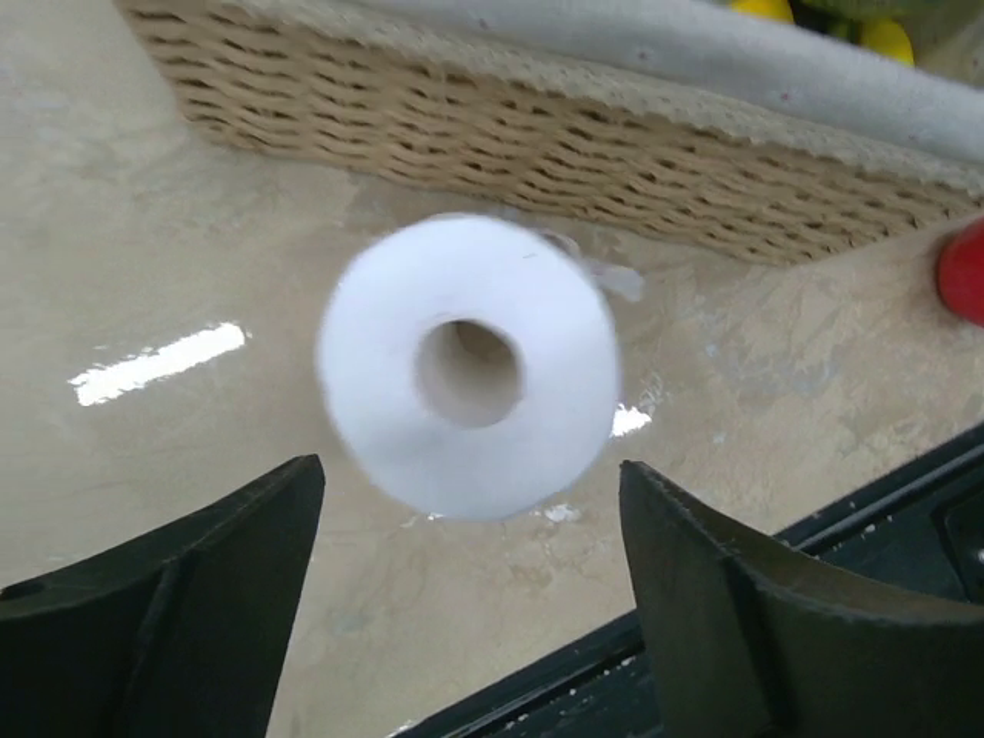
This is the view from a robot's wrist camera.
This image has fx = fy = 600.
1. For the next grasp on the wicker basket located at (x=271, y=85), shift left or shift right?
left
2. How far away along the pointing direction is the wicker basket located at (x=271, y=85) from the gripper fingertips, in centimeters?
16.3
